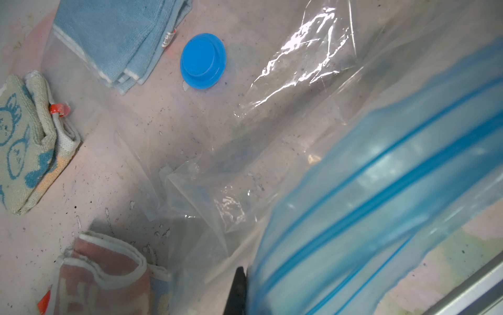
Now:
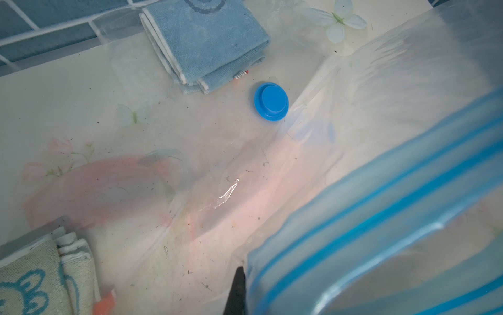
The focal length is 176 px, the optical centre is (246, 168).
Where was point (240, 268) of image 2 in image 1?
on the gripper
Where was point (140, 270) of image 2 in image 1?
[79, 76]
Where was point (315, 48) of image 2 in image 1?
out of view
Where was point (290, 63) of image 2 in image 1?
out of view
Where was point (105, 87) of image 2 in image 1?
out of view
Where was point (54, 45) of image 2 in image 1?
out of view
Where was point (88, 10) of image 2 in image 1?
out of view
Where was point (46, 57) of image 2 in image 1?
out of view
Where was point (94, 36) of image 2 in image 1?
out of view
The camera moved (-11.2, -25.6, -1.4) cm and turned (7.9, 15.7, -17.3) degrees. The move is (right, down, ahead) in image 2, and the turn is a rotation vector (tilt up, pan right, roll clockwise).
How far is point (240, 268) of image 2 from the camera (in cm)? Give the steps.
Match in image 1: it moves with the camera, so can't triangulate
Depth by eye ~ 9.1 cm
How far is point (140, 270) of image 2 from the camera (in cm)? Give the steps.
Match in image 1: (79, 76)
Lens distortion: small, but non-square pixels can throw off triangulation
Depth by eye ~ 19.7 cm
